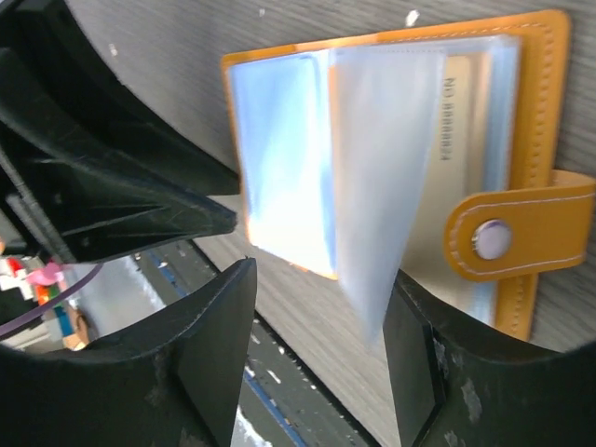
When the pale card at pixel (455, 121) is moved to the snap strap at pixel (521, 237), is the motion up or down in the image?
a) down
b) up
a) down
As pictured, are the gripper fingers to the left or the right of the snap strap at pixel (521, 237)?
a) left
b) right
a) left
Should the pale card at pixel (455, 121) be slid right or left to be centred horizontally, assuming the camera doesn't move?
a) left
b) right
a) left
